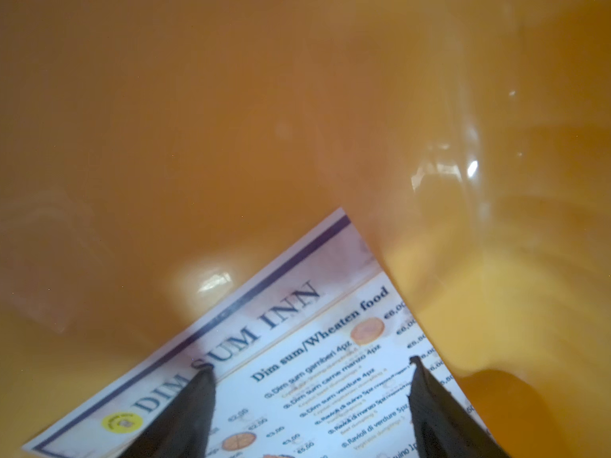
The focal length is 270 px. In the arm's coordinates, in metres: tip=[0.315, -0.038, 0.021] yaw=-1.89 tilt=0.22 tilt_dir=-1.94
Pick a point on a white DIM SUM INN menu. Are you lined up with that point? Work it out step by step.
White DIM SUM INN menu: pixel (296, 316)
Going straight down, the gripper lands at: (306, 355)
Error right in the picture ≈ -0.003 m
Error up in the picture ≈ 0.021 m
Picture right, in the arm's axes = (cos(yaw), sin(yaw)) = (cos(-1.89), sin(-1.89)) = (-0.314, -0.949)
Picture up, in the arm's axes = (-sin(yaw), cos(yaw)) = (0.949, -0.314)
Move = error right × picture right + error up × picture up = -0.003 × (-0.314, -0.949) + 0.021 × (0.949, -0.314) = (0.021, -0.004) m
Goal = tip + move = (0.315, -0.038) + (0.021, -0.004) = (0.336, -0.042) m
Length of the move = √(0.021² + (-0.004)²) = 0.021 m
Lined up (within 0.02 m)? 0.021 ≥ 0.02, so no
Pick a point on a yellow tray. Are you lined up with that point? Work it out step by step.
Yellow tray: pixel (144, 123)
Going straight down, the gripper lands at: (306, 355)
Error right in the picture ≈ -0.036 m
Error up in the picture ≈ 0.082 m
Picture right, in the arm's axes = (cos(yaw), sin(yaw)) = (cos(-1.89), sin(-1.89)) = (-0.314, -0.949)
Picture up, in the arm's axes = (-sin(yaw), cos(yaw)) = (0.949, -0.314)
Move = error right × picture right + error up × picture up = -0.036 × (-0.314, -0.949) + 0.082 × (0.949, -0.314) = (0.089, 0.008) m
Goal = tip + move = (0.315, -0.038) + (0.089, 0.008) = (0.404, -0.030) m
Length of the move = √(0.089² + 0.008²) = 0.089 m
Lined up (within 0.02 m)? 0.089 ≥ 0.02, so no
